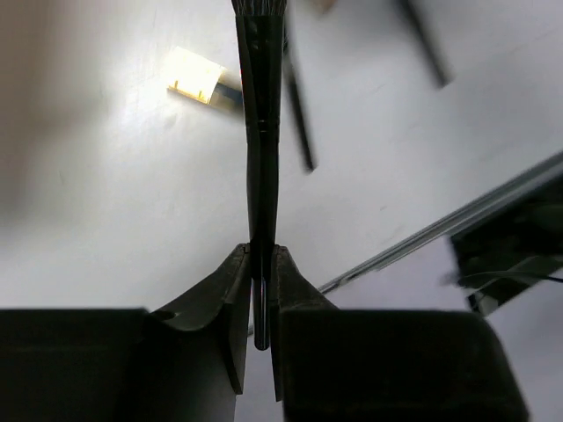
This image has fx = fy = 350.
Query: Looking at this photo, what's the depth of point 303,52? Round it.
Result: Around 32 centimeters.
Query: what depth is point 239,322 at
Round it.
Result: Roughly 11 centimeters.
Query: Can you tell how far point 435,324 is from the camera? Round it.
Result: Around 3 centimeters.
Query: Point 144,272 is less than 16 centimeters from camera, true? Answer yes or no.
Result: No.
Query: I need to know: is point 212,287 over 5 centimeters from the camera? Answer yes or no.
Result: Yes.
